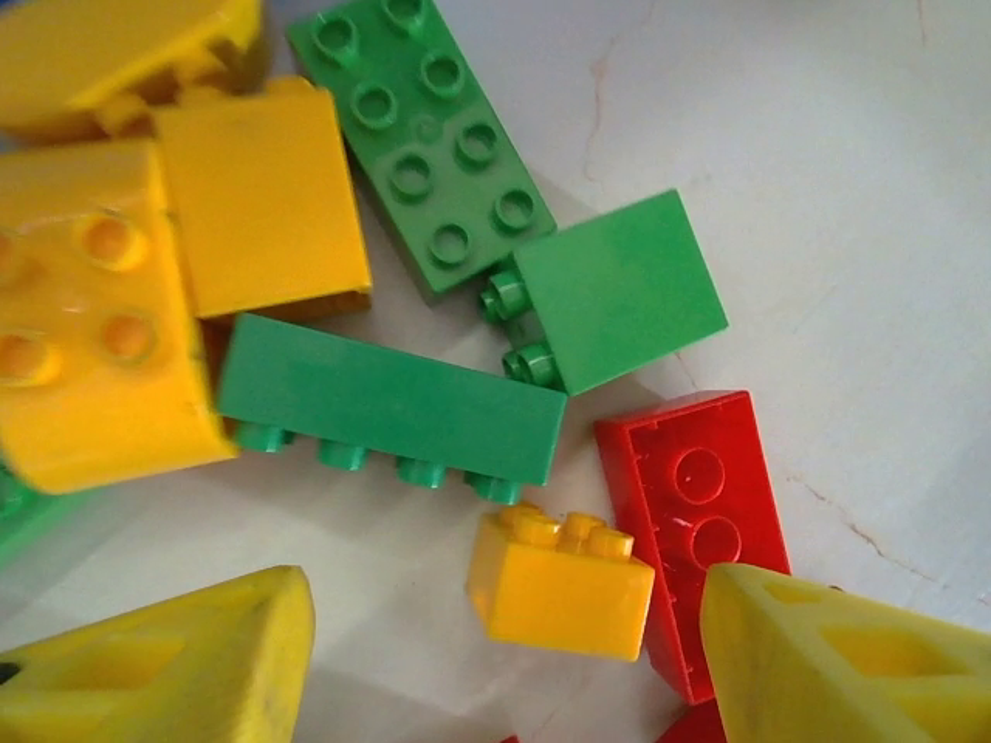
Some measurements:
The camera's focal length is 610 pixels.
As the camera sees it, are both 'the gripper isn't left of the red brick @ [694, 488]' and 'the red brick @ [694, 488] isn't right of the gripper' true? no
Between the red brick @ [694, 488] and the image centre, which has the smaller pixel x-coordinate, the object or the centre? the centre
